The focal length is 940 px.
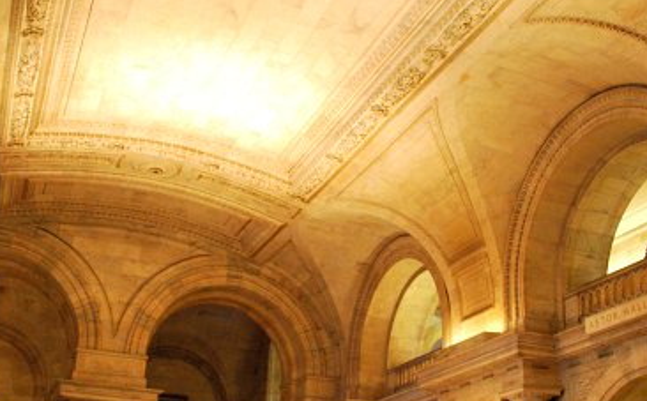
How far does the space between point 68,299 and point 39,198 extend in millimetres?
1677

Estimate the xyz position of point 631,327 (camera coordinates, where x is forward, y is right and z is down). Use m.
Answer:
(9.79, 3.24, 1.34)

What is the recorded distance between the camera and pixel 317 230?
14.6 metres

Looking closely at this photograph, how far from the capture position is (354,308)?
1587cm

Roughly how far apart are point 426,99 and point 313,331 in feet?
21.2

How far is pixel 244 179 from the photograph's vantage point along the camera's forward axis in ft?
44.2

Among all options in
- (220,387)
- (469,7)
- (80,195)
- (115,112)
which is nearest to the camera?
(469,7)

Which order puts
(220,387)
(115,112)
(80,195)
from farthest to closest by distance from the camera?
(220,387), (80,195), (115,112)

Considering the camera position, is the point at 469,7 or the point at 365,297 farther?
the point at 365,297

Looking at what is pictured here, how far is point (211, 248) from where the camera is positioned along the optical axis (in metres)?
15.9

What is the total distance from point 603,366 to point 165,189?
22.3 feet

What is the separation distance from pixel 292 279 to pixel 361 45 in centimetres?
671

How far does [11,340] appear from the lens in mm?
18785

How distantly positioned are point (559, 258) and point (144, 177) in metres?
6.01

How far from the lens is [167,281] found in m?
15.5

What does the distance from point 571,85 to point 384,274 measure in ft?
17.9

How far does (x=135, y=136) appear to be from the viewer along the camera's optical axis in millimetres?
12626

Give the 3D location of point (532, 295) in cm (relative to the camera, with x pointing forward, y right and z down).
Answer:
(1136, 255, 116)

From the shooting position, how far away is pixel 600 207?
453 inches

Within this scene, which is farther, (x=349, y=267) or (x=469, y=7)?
(x=349, y=267)

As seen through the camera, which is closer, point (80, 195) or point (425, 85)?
point (425, 85)

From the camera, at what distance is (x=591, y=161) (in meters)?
11.2

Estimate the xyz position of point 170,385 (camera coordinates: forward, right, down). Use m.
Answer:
(19.76, -3.26, 3.96)
